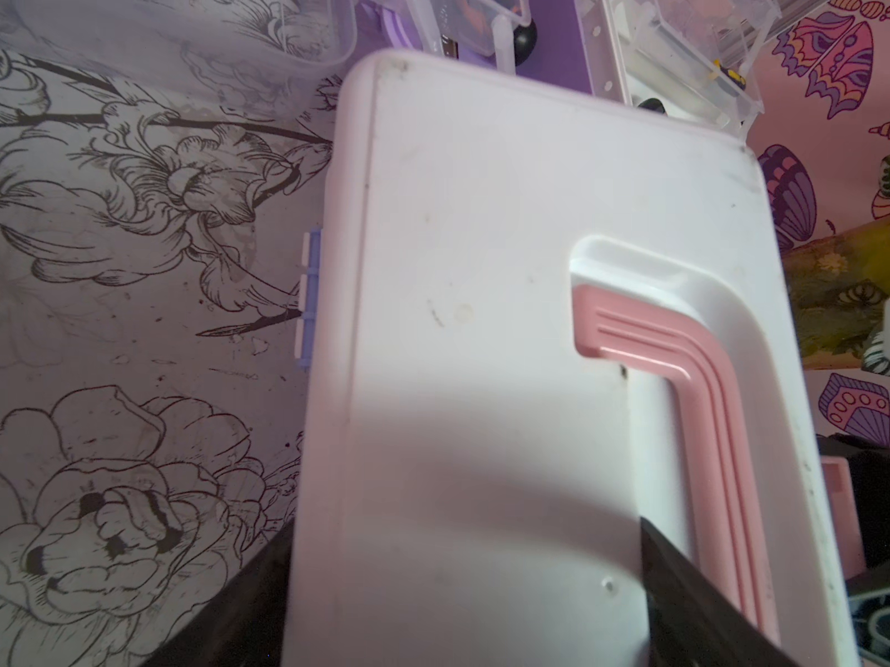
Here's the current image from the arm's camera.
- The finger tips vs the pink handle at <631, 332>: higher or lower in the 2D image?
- The finger tips are lower in the 2D image.
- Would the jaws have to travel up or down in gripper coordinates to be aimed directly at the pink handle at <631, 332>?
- Move the gripper up.
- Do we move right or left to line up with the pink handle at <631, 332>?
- Hmm, right.
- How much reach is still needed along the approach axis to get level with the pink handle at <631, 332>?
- 0.021 meters along the approach axis.
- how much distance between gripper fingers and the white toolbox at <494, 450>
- Estimated at 0.032 meters.
